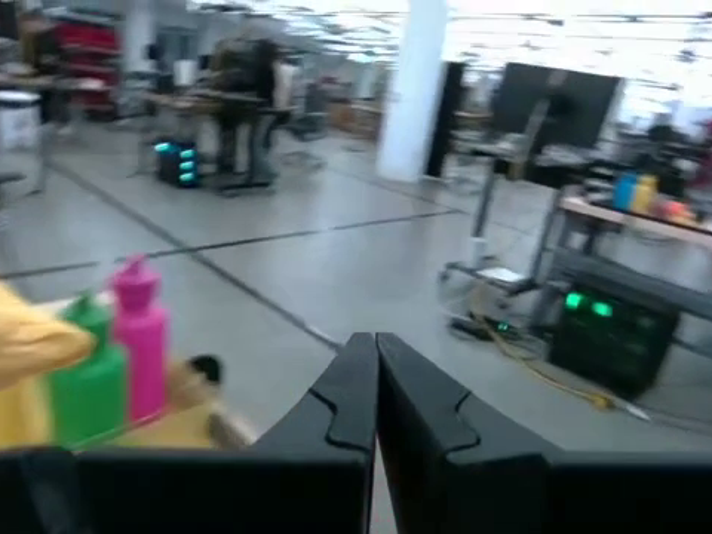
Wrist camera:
**Need depth of the point at column 657, row 110 from the camera. Reply in plain English.**
I'd say 424 centimetres.

**Estimate the camera's range to the point at column 548, row 70. Reply in plain English.**
Approximately 307 centimetres.

**Which has the larger distance to the camera, the point at column 402, row 328 or the point at column 54, row 171? Reply in plain English.**
That's the point at column 54, row 171.

**Estimate the real-world distance between the point at column 548, row 70 and the point at column 54, row 171. Reply in plain English.**
Straight line: 464 centimetres.

**Need the farther of the point at column 146, row 31 and the point at column 141, row 198 from the camera. Reply in plain English.**
The point at column 146, row 31 is farther.

**Roughly how far is the point at column 146, row 31 from the point at column 657, row 110 in the actual scene? Reply in plain English.**
It comes to 510 centimetres.

